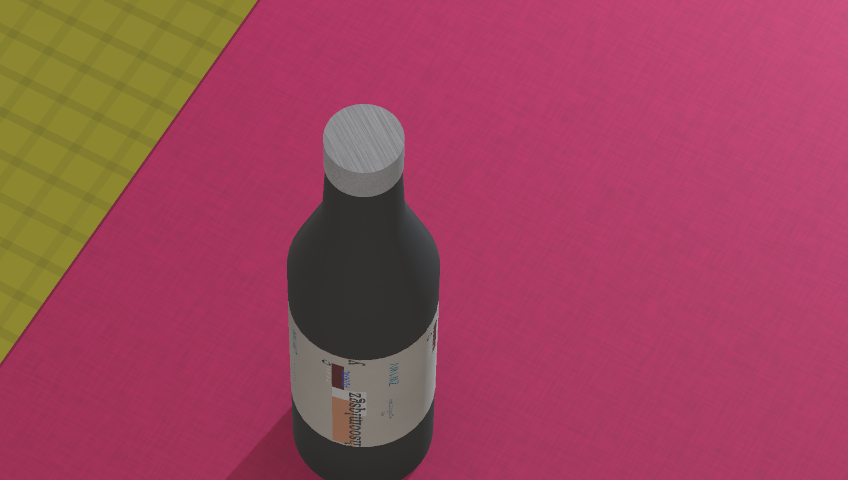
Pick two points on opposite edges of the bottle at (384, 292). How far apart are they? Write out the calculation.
Physical size ≈ 5.8 cm
Opposite edges: (288, 292), (438, 292)
Size in pixels = 438 - 288 = 150 px
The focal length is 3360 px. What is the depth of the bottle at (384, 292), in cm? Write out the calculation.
Distance = focal length * physical size / size in pixels = 3360 * 5.8 / 150 = 129.9 cm
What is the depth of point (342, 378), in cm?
133.3
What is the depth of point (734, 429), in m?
1.434
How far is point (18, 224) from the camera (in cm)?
234.0
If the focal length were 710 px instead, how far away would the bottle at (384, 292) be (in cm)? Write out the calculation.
Distance = focal length * physical size / size in pixels = 710 * 5.8 / 150 = 27.5 cm
